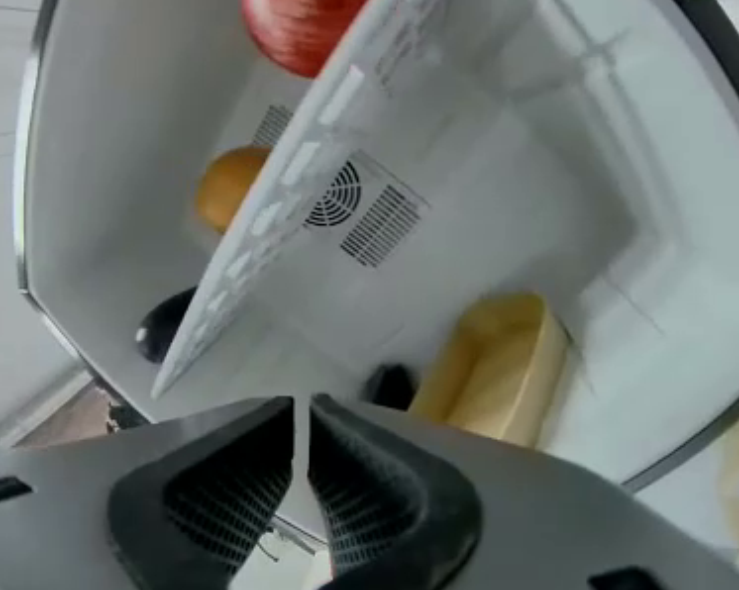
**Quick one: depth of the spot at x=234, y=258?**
about 0.137 m

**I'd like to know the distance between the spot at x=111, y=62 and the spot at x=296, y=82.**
about 0.173 m

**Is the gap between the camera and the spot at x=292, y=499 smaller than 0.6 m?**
yes

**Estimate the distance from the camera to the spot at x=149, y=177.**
about 0.223 m

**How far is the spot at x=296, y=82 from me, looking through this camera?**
about 0.240 m

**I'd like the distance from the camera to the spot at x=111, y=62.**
about 0.108 m

